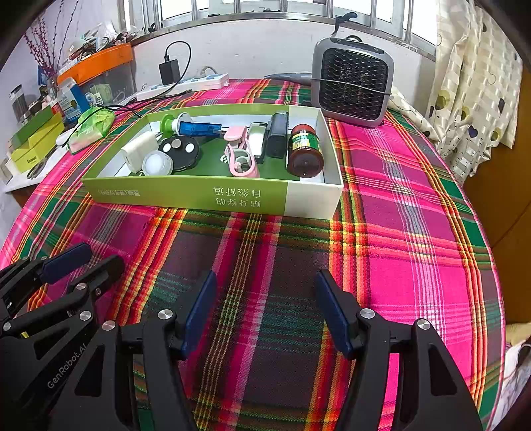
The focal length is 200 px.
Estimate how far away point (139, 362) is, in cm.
8.5
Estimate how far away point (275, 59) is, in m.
0.474
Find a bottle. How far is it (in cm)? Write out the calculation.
Pixel: (305, 151)
Opposite edges: (288, 149), (321, 152)
Apparent size = √((321 − 288)² + (152 − 149)²) = 33 px
Actual size ≈ 2.7 cm
Depth = focal length × actual size / apparent size = 200 × 2.7 / 33 = 16.4 cm
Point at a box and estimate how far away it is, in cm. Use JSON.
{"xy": [216, 196], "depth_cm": 14.1}
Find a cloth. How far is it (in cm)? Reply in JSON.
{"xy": [398, 232], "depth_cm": 14.2}
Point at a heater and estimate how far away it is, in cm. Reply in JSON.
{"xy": [353, 83], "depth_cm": 20.8}
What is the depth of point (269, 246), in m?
0.137
